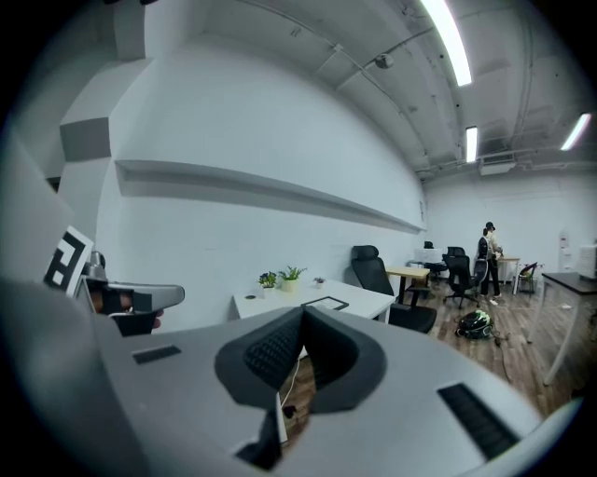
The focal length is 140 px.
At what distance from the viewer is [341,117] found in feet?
4.322

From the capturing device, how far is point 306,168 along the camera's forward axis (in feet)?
3.233

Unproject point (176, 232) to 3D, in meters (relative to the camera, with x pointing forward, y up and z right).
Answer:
(0.643, 0.025, -0.720)

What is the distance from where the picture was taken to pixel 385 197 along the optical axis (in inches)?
68.33

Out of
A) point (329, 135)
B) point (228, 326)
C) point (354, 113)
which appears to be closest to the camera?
point (228, 326)

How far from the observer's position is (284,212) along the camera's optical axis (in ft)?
3.429

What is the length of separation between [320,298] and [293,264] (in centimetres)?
37.8

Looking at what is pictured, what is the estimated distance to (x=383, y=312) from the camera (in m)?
0.712

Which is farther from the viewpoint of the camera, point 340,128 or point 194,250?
point 340,128

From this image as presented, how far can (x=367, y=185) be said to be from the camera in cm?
146.1

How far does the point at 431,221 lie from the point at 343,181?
163.59 inches

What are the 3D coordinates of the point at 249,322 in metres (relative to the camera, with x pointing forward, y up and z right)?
(0.080, -0.056, -0.035)

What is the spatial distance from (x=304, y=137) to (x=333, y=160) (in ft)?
1.093

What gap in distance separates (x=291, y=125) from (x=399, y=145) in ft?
9.213

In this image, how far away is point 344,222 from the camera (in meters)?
1.440

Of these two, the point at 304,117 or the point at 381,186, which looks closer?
the point at 304,117

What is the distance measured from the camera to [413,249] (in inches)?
117.43

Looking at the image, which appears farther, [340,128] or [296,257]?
[340,128]

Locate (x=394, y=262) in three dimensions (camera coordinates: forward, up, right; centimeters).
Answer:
(219.4, -44.8, 159.3)

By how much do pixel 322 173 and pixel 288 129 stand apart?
43.9 cm

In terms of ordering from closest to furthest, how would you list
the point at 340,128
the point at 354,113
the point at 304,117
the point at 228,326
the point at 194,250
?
the point at 228,326
the point at 194,250
the point at 304,117
the point at 340,128
the point at 354,113

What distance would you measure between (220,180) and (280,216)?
0.480 meters

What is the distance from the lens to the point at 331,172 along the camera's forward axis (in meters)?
1.136
